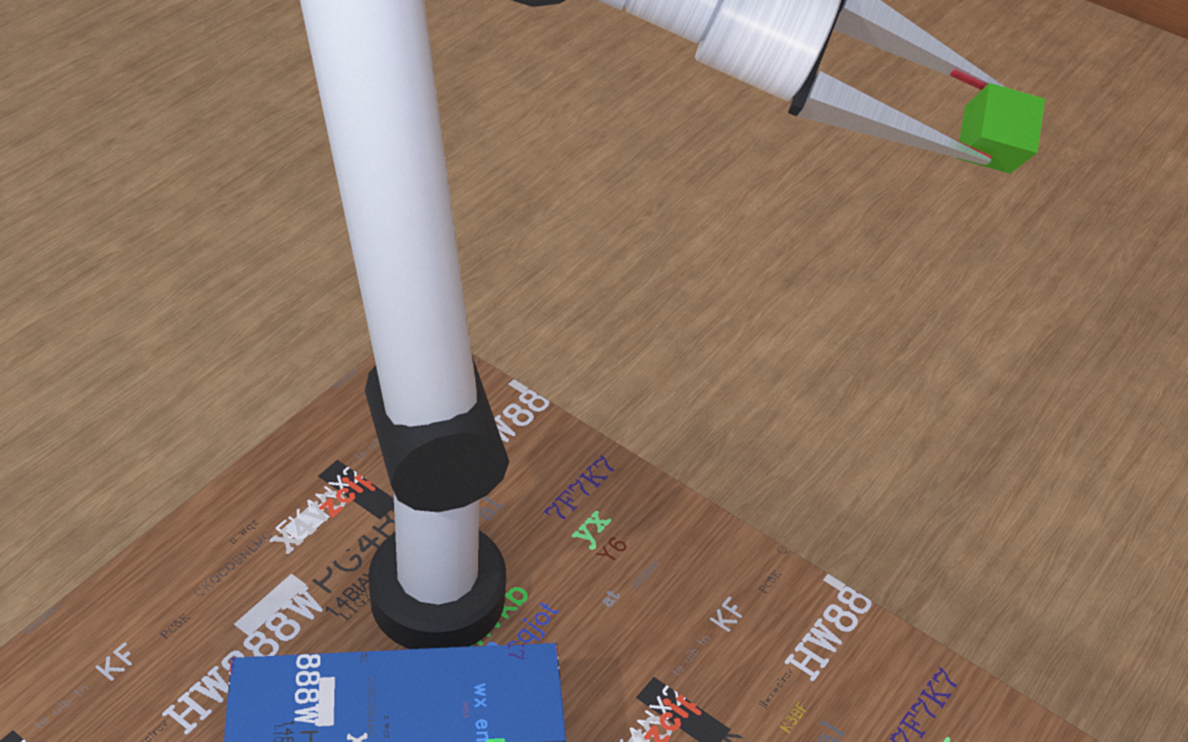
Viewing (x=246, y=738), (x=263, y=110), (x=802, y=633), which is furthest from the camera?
(x=263, y=110)

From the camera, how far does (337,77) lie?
2.221 feet

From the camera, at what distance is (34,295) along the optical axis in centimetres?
212.4

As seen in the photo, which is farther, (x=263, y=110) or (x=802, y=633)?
(x=263, y=110)

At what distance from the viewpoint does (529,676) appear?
919 mm

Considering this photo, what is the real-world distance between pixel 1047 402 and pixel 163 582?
1450mm

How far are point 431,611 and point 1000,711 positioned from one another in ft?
1.299

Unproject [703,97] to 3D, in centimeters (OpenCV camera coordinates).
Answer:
(19.0, -47.7, 256.6)

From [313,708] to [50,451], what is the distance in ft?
3.857

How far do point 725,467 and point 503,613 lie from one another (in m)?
0.987

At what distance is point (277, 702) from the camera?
2.935 ft

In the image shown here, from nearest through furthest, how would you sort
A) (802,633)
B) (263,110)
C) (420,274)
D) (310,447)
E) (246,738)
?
1. (420,274)
2. (246,738)
3. (802,633)
4. (310,447)
5. (263,110)

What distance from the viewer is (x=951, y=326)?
2.213 m

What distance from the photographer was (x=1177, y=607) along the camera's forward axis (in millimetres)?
1884

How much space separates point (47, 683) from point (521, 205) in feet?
4.794

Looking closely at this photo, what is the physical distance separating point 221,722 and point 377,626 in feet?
0.402

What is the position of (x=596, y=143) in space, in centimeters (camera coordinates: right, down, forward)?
(0.4, -38.1, 245.8)

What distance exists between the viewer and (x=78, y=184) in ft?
7.535

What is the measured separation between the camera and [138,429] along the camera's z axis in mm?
1966

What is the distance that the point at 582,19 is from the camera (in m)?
2.705

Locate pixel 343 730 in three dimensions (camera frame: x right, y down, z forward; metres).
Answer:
(-0.151, 0.217, 0.885)

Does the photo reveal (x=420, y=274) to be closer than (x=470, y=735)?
Yes
